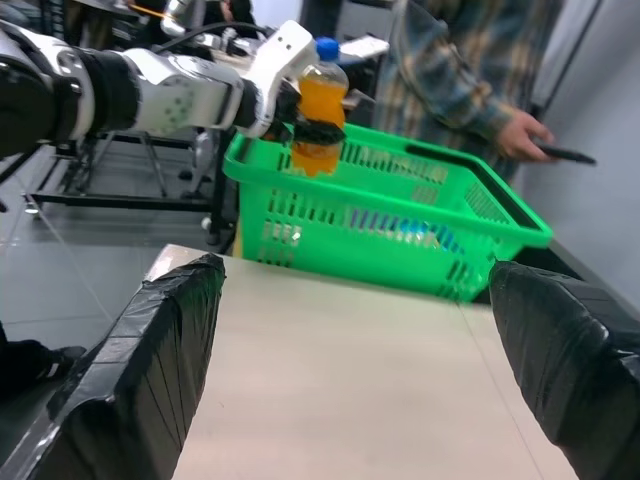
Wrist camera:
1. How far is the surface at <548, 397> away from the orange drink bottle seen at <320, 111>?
My estimate is 42.2 cm.
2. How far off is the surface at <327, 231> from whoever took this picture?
The camera is 49.0 cm from the surface at <327, 231>.
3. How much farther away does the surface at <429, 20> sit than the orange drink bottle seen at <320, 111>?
The surface at <429, 20> sits 28.8 cm further back.
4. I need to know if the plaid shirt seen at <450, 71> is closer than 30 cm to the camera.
No
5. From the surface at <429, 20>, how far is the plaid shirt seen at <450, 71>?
Somewhere around 10.3 cm.
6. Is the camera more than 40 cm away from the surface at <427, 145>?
Yes
